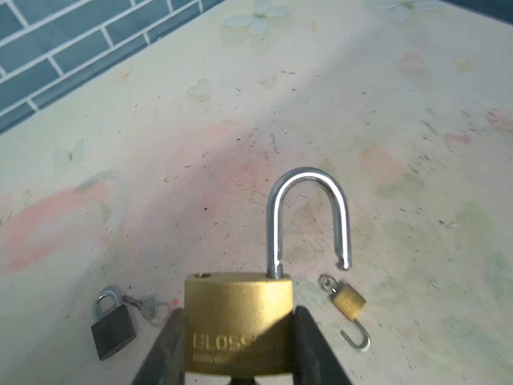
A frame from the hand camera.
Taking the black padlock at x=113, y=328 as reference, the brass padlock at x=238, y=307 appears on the right side in the photo.
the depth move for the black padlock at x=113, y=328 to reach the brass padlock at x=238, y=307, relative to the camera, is closer
